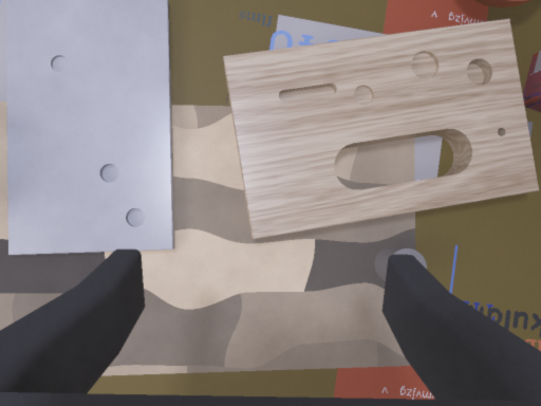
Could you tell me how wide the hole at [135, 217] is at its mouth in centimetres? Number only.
1.4
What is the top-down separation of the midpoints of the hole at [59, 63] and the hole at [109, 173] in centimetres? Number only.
8.6
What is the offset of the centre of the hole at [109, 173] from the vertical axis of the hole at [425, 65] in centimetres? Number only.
24.2
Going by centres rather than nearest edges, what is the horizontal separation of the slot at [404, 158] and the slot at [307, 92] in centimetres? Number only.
8.5
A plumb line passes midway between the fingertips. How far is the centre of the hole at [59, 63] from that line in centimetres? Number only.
19.0
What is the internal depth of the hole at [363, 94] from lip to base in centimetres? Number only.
0.3
